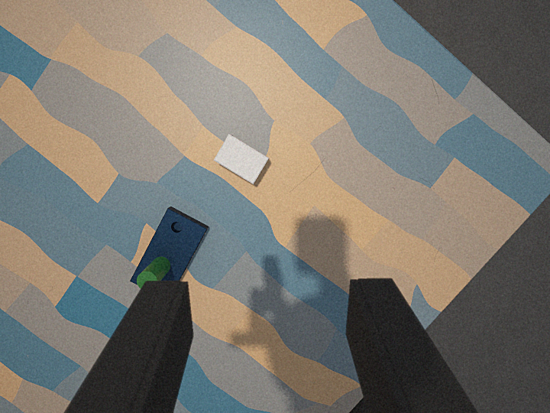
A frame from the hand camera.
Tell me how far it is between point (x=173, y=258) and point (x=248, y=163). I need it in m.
0.101 m
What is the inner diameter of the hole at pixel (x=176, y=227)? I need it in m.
0.009 m
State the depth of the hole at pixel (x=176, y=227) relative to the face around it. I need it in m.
0.008 m
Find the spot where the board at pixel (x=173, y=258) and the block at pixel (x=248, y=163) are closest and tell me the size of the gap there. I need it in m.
0.052 m
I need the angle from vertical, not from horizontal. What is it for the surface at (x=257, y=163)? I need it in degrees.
90°
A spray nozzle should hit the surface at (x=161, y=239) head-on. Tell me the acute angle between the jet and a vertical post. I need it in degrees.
0°
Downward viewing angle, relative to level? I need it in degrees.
81°
